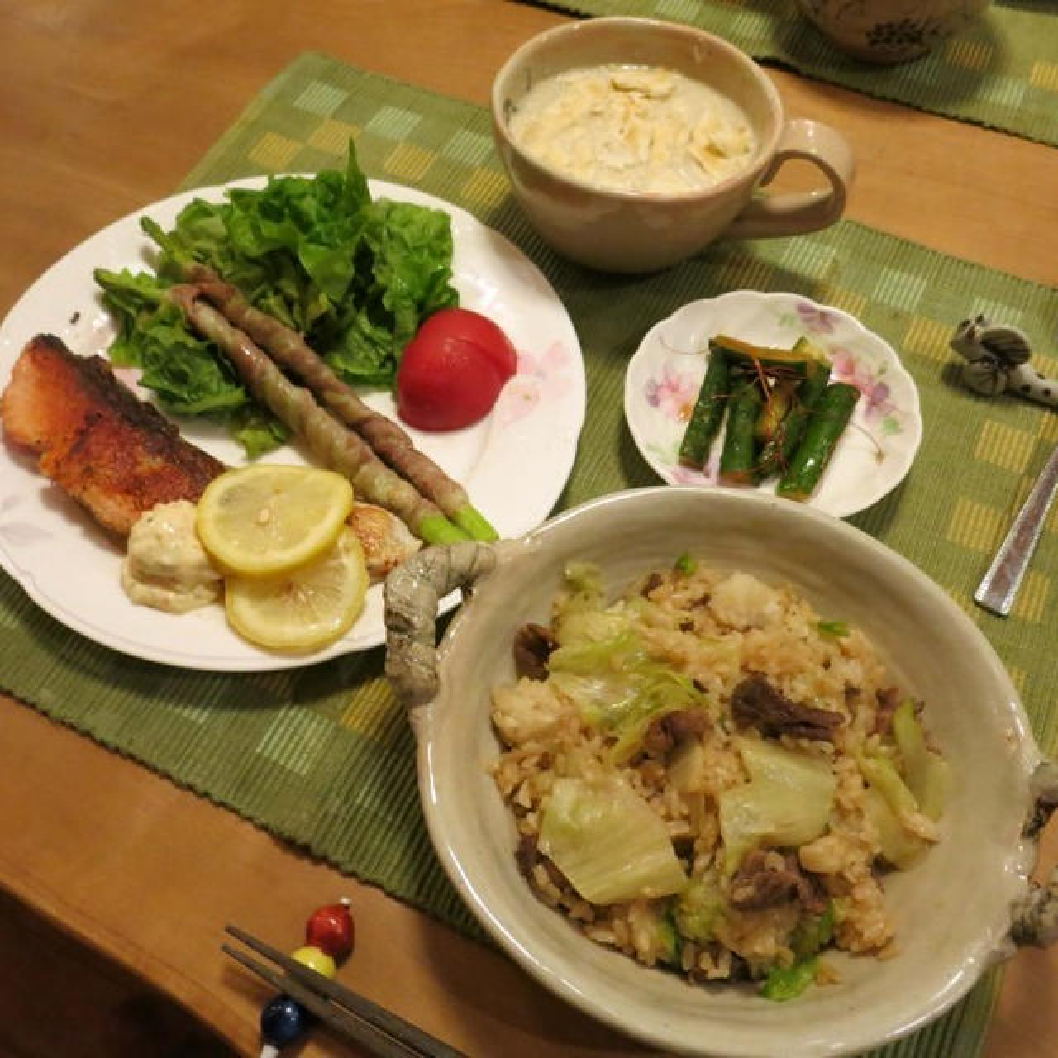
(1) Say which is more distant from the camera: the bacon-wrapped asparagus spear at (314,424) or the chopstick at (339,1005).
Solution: The bacon-wrapped asparagus spear.
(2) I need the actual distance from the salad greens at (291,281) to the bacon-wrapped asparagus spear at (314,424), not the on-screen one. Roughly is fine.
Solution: 3 in.
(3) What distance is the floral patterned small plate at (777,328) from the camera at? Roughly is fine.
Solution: 23 in.
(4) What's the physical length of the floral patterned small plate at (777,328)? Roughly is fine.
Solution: 5 in.
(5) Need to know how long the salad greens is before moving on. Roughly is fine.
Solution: 6 in.
